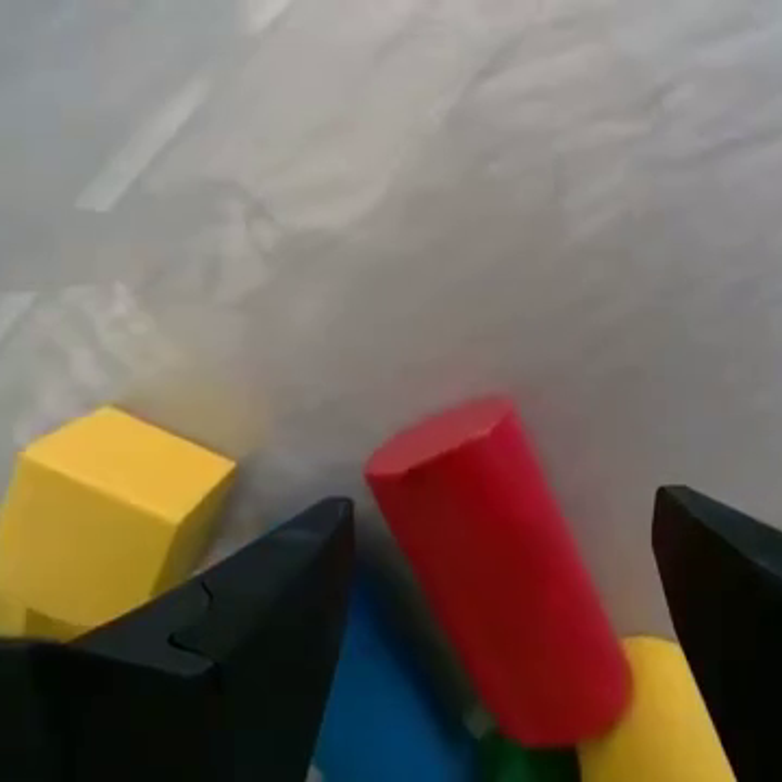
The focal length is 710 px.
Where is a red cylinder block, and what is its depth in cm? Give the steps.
Pixel: (455, 474)
Endpoints: (433, 612), (574, 549)
Size in the image = sqrt((574 - 433)**2 + (612 - 549)**2) = 154 px
True size ~ 2.8 cm
Distance from the camera = focal length * true size / size in the image = 710 * 2.8 / 154 = 12.9 cm
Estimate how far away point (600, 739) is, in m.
0.136
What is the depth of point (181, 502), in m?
0.125
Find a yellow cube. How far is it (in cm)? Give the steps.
Pixel: (116, 492)
Endpoints: (66, 627), (141, 423)
Size in the image = sqrt((141 - 66)**2 + (627 - 423)**2) = 217 px
True size ~ 4.0 cm
Distance from the camera = focal length * true size / size in the image = 710 * 4.0 / 217 = 13.1 cm
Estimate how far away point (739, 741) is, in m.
0.081
